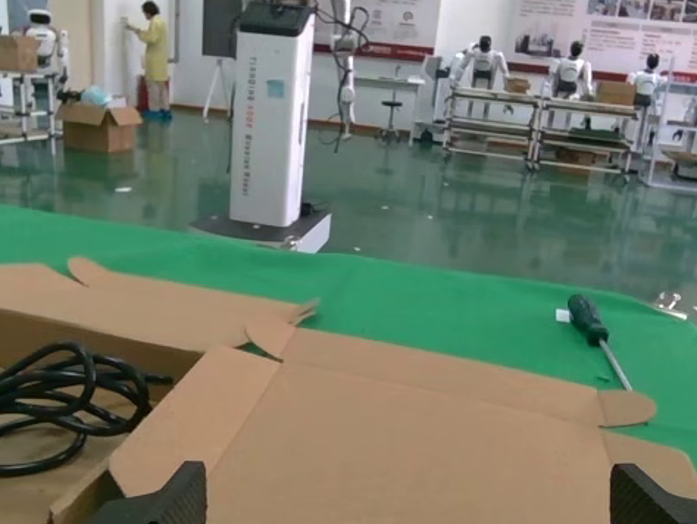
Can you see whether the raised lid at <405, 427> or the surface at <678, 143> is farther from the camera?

the surface at <678, 143>

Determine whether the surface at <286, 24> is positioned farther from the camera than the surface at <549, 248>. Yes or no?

no

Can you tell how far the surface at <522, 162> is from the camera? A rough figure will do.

approx. 6.1 m

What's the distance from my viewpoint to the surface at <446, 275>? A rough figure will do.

approx. 0.8 m

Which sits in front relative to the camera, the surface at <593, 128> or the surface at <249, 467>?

the surface at <249, 467>

